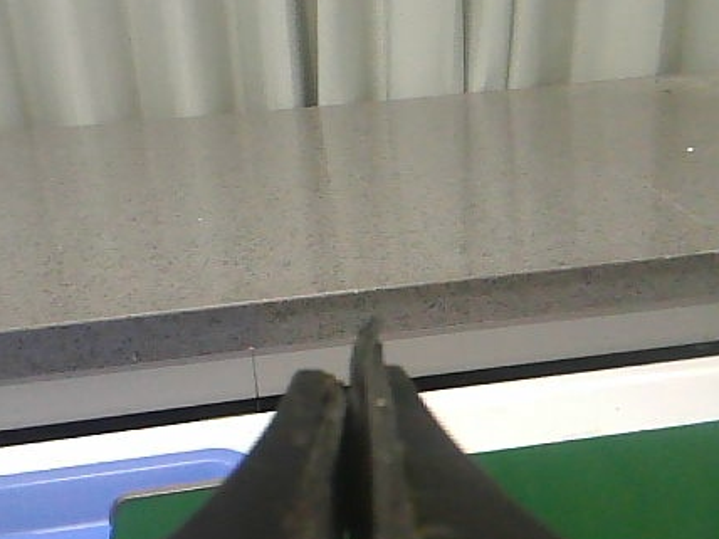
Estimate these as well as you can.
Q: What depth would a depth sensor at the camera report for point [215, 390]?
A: 61.3 cm
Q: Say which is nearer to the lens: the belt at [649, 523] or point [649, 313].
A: The belt at [649, 523]
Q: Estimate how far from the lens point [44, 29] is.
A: 105.9 cm
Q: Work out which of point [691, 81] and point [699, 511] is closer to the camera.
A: Point [699, 511]
